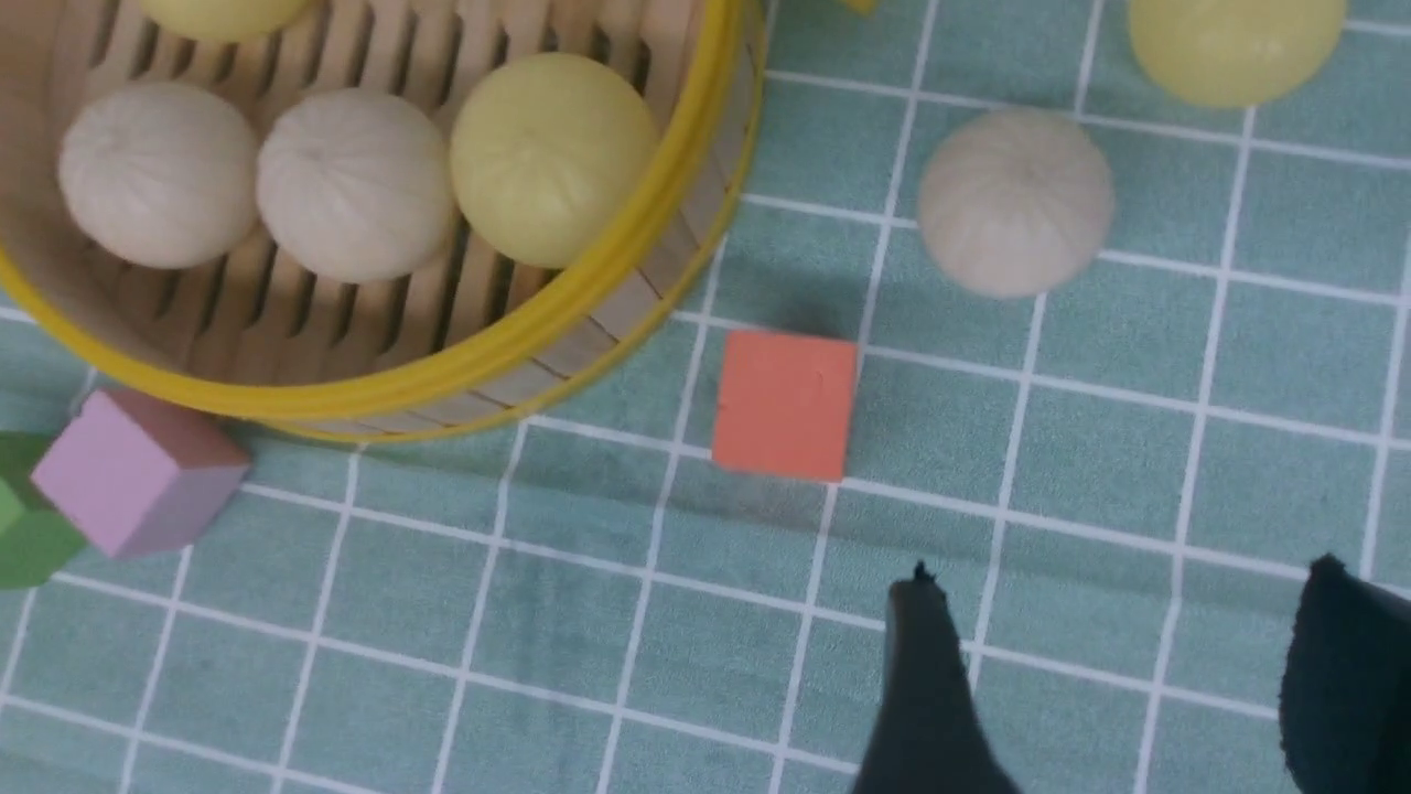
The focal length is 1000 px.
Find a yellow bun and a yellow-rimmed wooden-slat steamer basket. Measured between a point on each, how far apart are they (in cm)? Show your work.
Yellow bun: pixel (556, 128), depth ≈ 24.5 cm
Yellow-rimmed wooden-slat steamer basket: pixel (521, 349), depth ≈ 24.3 cm
Offset across the image ≈ 5.5 cm
Depth offset = 24.5 − 24.3 = 0.2 cm
Distance = √(offset across the image² + depth offset²) = √(5.5² + 0.2²) = 5.5 cm
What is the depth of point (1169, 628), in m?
0.272
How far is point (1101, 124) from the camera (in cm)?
29.3
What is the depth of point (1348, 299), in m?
0.277
